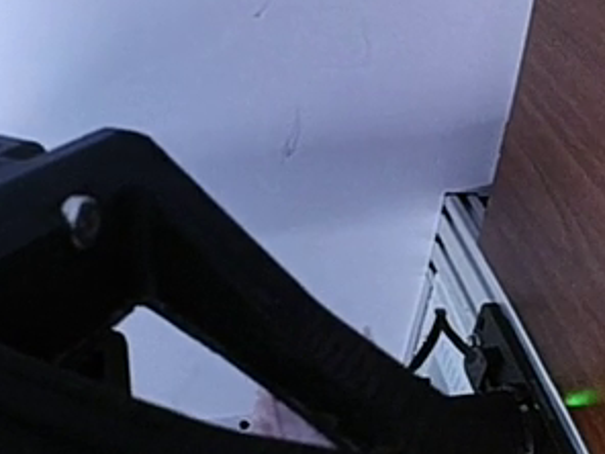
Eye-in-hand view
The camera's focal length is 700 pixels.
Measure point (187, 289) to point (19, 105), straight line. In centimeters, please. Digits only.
44.1
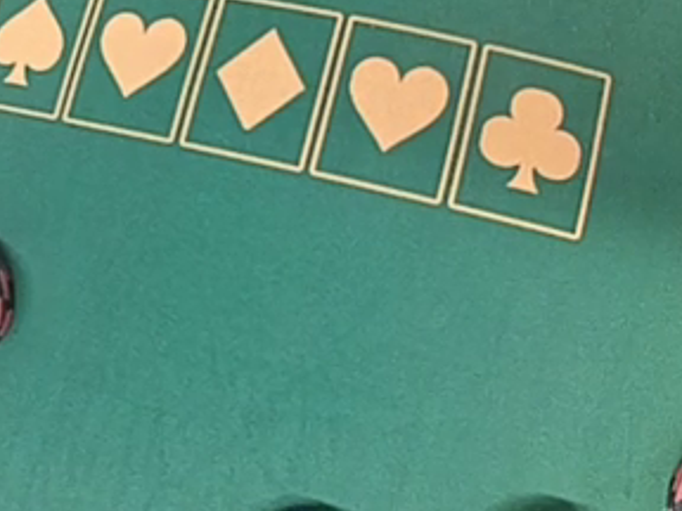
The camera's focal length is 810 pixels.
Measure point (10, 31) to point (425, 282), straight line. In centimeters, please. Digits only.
17.6
